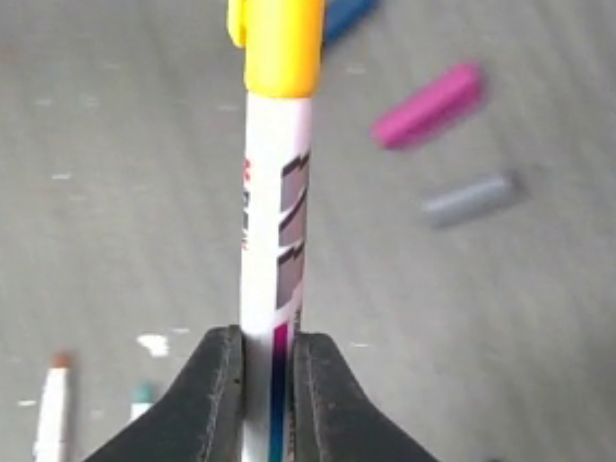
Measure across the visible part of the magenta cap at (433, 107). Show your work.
Actual span ~ 4.2 cm
Edge pixels: (380, 143), (482, 75)
Span in the image = sqrt((482 - 380)**2 + (143 - 75)**2) = 123 px
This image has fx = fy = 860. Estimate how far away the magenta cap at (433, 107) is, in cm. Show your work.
Depth = focal length * actual span / span in the image = 860 * 4.2 / 123 = 29.4 cm
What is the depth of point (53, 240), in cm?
35.8
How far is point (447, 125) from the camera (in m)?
0.310
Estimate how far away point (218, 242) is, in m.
0.334
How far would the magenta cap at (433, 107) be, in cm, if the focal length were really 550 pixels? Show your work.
Depth = focal length * actual span / span in the image = 550 * 4.2 / 123 = 18.8 cm
